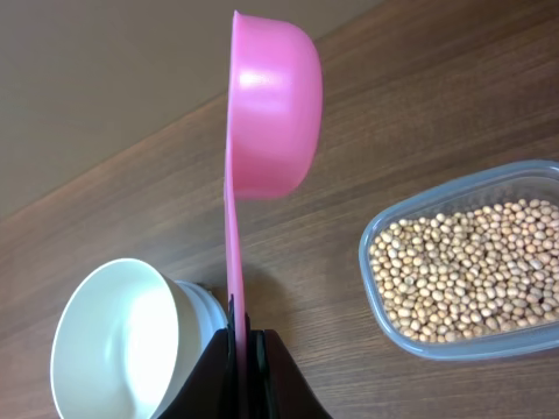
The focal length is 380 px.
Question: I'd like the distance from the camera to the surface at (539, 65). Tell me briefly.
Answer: The distance from the camera to the surface at (539, 65) is 14.6 in.

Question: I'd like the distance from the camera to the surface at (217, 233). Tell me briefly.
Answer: The distance from the camera to the surface at (217, 233) is 18.2 in.

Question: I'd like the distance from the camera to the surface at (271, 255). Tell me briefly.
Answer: The distance from the camera to the surface at (271, 255) is 16.5 in.

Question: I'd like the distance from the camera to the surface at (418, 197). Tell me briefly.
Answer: The distance from the camera to the surface at (418, 197) is 11.7 in.

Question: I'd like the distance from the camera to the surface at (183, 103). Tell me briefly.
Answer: The distance from the camera to the surface at (183, 103) is 21.5 in.

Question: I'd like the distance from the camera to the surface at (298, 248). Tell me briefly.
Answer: The distance from the camera to the surface at (298, 248) is 16.1 in.

